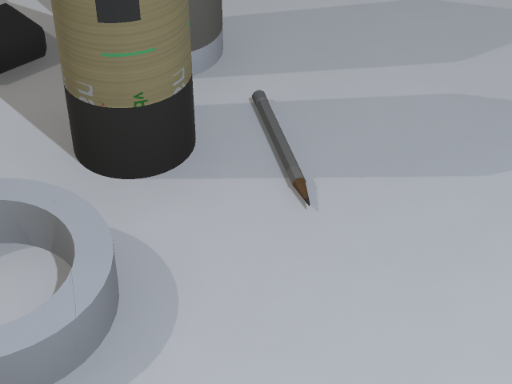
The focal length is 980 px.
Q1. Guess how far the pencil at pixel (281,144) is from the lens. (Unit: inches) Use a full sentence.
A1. The distance from the camera to the pencil at pixel (281,144) comes out to 18.5in.

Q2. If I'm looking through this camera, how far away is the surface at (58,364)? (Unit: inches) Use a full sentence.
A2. The z-distance from the camera to the surface at (58,364) is 14.2in.

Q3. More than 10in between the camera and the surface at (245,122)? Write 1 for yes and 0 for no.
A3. 1

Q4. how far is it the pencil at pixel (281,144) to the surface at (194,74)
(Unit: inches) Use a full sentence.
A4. The straight-line distance between the pencil at pixel (281,144) and the surface at (194,74) is 3.4in.

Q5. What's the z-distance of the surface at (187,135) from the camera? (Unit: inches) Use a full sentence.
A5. The surface at (187,135) is at a depth of 18.3in.

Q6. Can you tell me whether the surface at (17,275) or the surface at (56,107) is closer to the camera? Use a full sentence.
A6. When the surface at (17,275) and the surface at (56,107) are compared by distance to the camera, the closer is the surface at (17,275).

